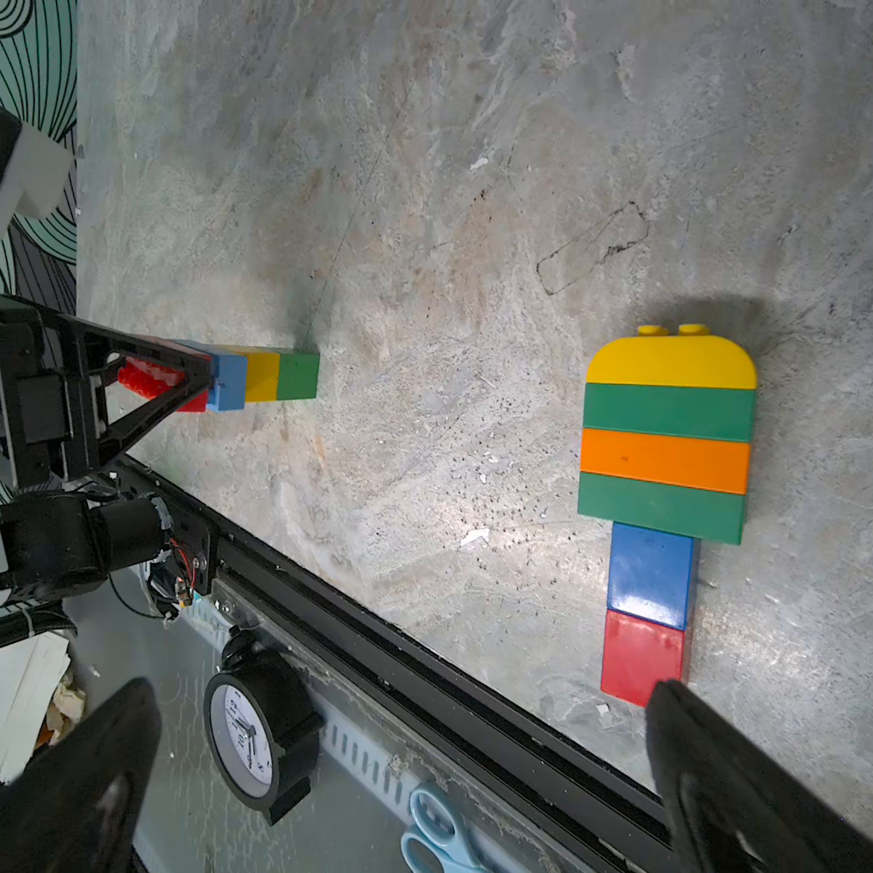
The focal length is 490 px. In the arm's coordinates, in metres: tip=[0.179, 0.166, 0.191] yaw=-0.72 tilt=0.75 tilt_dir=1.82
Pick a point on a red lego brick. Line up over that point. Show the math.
Red lego brick: at (642, 652)
Where the gripper would land: (613, 533)
Error right in the picture: about 0.013 m
Error up in the picture: about -0.048 m
Picture right, in the arm's axes = (cos(yaw), sin(yaw)) = (cos(-0.72), sin(-0.72)) = (0.752, -0.659)
Picture up, in the arm's axes = (-sin(yaw), cos(yaw)) = (0.659, 0.752)
Move = error right * picture right + error up * picture up = 0.013 * (0.752, -0.659) + (-0.048) * (0.659, 0.752) = (-0.022, -0.045) m
New position = tip + move = (0.179, 0.166) + (-0.022, -0.045) = (0.157, 0.121) m
Length of the move = sqrt((-0.022)^2 + (-0.045)^2) = 0.050 m
Lined up already (within 0.02 m)? 0.050 >= 0.02, so no
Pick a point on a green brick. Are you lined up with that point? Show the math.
Green brick: at (647, 504)
Where the gripper would land: (613, 533)
Error right in the picture: about 0.014 m
Error up in the picture: about 0.015 m
Picture right, in the arm's axes = (cos(yaw), sin(yaw)) = (cos(-0.72), sin(-0.72)) = (0.752, -0.659)
Picture up, in the arm's axes = (-sin(yaw), cos(yaw)) = (0.659, 0.752)
Move = error right * picture right + error up * picture up = 0.014 * (0.752, -0.659) + 0.015 * (0.659, 0.752) = (0.020, 0.002) m
New position = tip + move = (0.179, 0.166) + (0.020, 0.002) = (0.199, 0.168) m
Length of the move = sqrt(0.020^2 + 0.002^2) = 0.02010 m
Lined up (within 0.02 m)? 0.02010 >= 0.02, so no
